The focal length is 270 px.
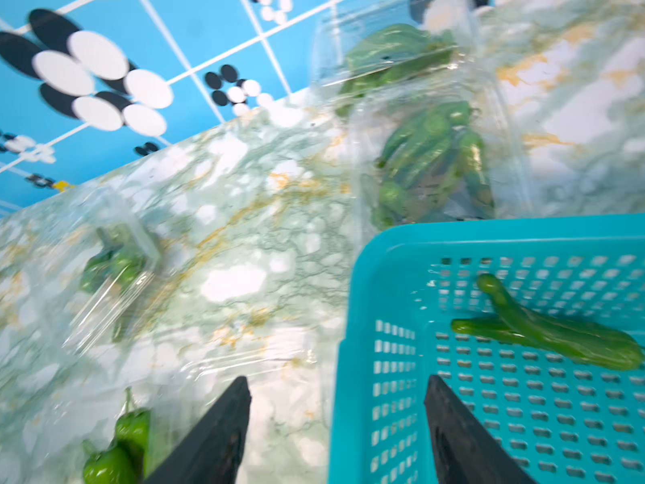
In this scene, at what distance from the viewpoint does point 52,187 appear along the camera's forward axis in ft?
1.661

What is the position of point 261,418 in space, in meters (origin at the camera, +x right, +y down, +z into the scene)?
(-0.054, 0.146, 0.246)

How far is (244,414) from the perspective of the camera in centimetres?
9.2

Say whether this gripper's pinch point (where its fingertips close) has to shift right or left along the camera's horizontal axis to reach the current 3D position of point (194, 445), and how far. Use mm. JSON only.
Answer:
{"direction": "left", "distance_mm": 33}

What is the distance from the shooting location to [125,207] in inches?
14.28

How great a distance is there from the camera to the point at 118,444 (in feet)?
0.813

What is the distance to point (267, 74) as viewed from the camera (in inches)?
15.66

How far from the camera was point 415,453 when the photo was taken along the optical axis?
19.1cm

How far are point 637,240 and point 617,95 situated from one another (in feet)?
0.746

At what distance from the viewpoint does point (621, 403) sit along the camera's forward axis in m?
0.171

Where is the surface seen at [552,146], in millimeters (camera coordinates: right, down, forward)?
(217, -84, 248)

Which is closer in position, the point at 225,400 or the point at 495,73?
the point at 225,400

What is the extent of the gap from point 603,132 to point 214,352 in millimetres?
420

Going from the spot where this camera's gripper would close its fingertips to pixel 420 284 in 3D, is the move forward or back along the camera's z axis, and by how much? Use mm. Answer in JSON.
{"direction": "forward", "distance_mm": 85}

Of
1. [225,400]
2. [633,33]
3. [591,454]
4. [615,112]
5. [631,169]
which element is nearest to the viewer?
[225,400]

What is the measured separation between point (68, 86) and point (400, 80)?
440 mm

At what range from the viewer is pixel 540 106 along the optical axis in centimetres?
26.6

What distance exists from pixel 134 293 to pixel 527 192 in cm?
41.8

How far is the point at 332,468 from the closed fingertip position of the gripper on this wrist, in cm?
5.7

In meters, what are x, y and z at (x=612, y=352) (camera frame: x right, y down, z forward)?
(0.167, 0.059, 0.152)

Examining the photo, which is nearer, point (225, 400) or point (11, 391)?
point (225, 400)

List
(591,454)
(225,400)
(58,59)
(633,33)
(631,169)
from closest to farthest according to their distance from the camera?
(225,400)
(591,454)
(631,169)
(633,33)
(58,59)

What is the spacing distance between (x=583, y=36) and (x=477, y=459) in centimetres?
41.4

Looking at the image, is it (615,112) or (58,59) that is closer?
(615,112)

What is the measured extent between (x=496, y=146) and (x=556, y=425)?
0.222 meters

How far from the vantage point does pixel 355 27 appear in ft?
1.116

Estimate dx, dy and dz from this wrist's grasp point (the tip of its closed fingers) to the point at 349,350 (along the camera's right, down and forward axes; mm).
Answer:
(11, 4, 46)
